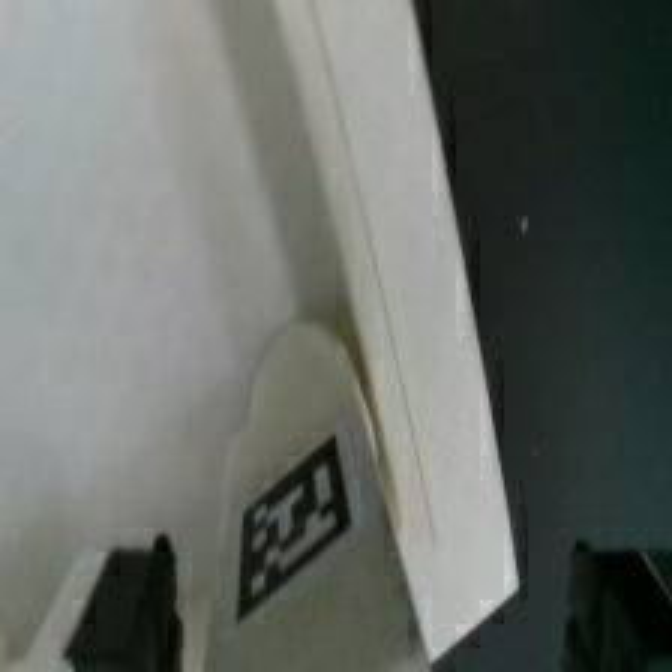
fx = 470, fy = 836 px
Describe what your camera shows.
A blurry close-up shows a pale, round-ended piece with a black-and-white square marker, next to a long white edge with a dark surface beyond it, and dark gripper tips at the bottom corners.
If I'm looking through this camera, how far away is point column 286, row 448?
9.7 centimetres
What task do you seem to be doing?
I can't tell for sure, but I seem to be working close to a pale, round-ended piece that lies against a white edge.
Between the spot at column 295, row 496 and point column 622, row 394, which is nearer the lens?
The spot at column 295, row 496
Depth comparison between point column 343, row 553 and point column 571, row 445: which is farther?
Point column 571, row 445
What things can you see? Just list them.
Pale round-ended piece, black-and-white marker, white surface with a raised edge, dark surface, dark gripper tips
